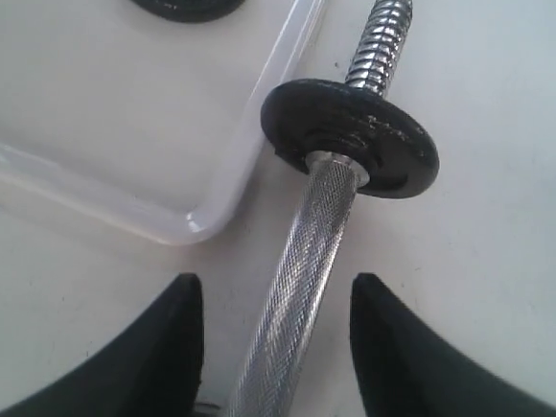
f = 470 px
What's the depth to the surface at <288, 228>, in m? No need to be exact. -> 0.28m
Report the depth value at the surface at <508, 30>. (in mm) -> 354mm
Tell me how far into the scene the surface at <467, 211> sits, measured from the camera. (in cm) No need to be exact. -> 30cm
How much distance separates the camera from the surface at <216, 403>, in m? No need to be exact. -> 0.24m
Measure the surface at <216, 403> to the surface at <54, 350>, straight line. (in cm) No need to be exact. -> 8cm
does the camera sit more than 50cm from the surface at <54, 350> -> No
